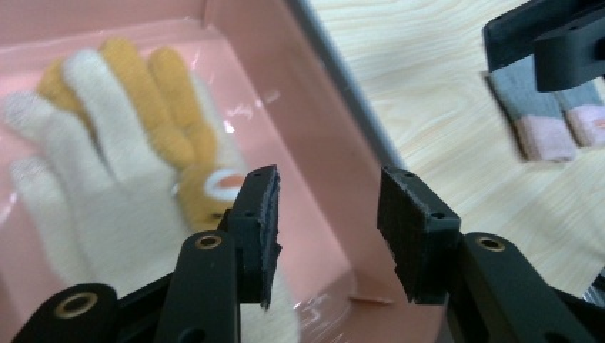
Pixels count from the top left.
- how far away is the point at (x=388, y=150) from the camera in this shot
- 16 centimetres.
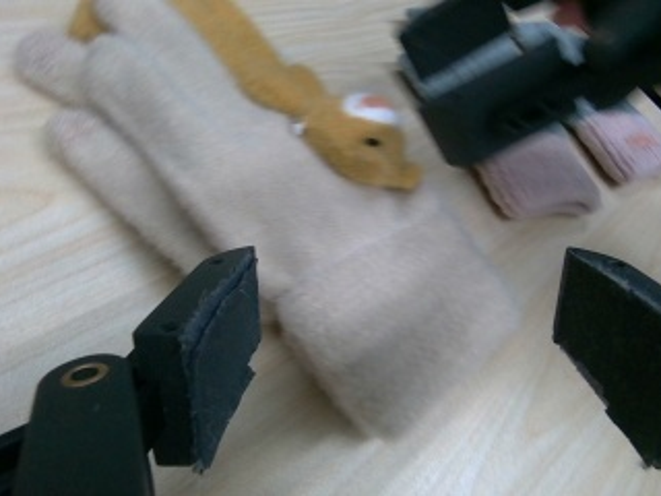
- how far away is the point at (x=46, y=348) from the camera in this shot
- 13 centimetres.
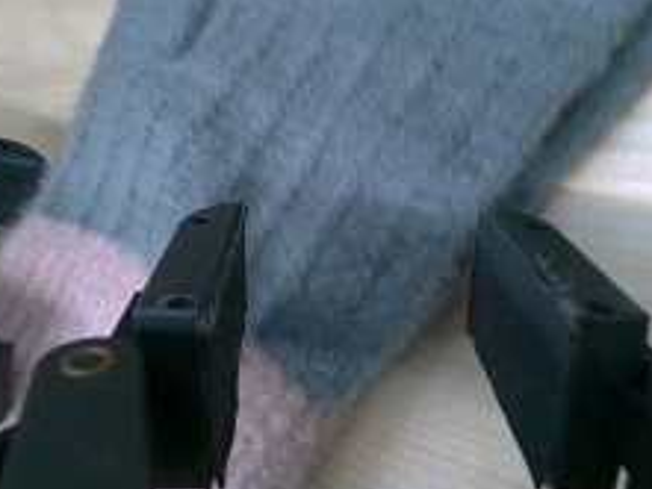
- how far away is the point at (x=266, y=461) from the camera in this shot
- 12 centimetres.
